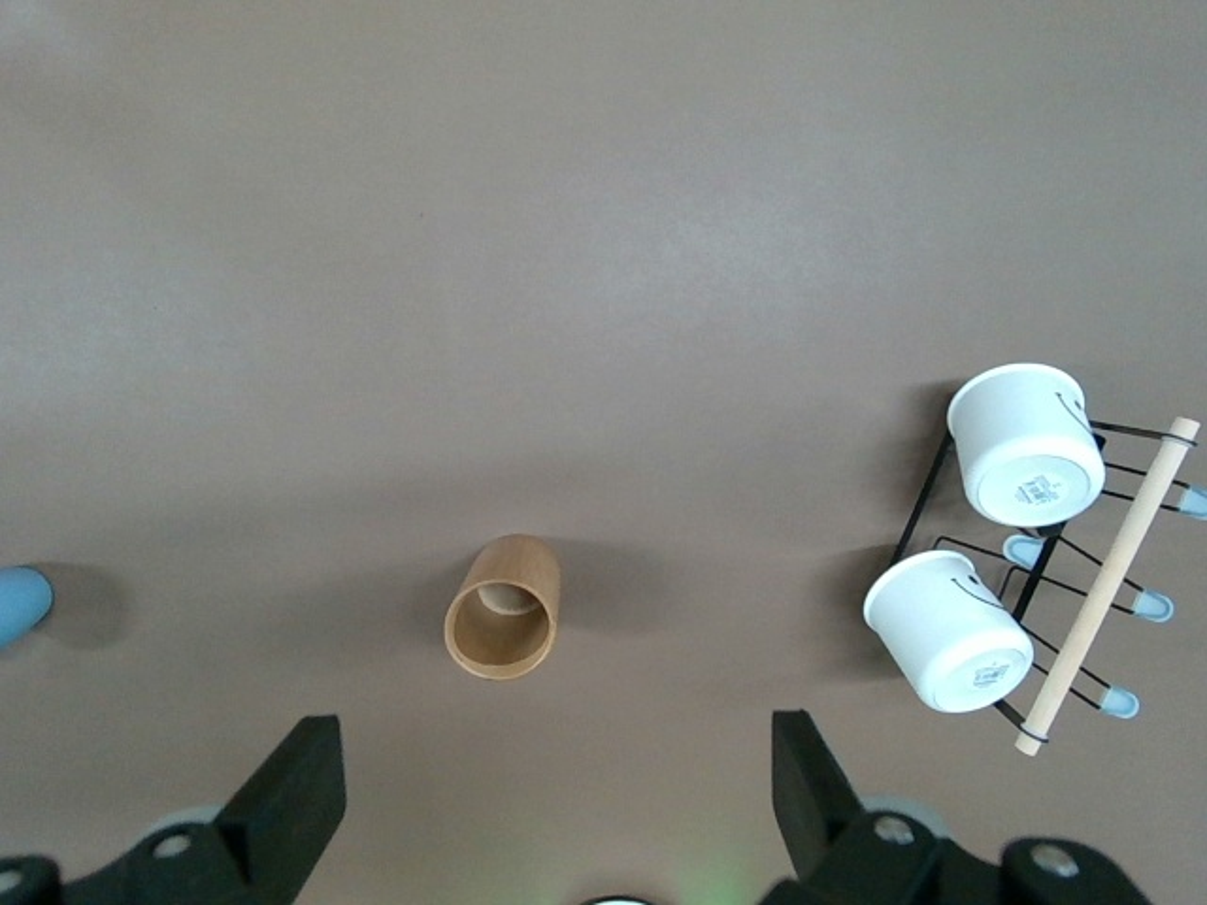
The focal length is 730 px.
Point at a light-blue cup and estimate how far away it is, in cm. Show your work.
Pixel: (27, 594)
Endpoints: (26, 566), (26, 634)
Span in the image = 634 - 566 = 68 px
Actual span ≈ 6.1 cm
Depth = focal length · actual span / span in the image = 730 · 6.1 / 68 = 65.5 cm
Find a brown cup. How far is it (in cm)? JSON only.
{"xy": [500, 623], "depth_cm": 62.8}
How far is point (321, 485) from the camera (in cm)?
64.8
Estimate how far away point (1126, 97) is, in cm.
59.7
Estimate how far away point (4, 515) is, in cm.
65.2
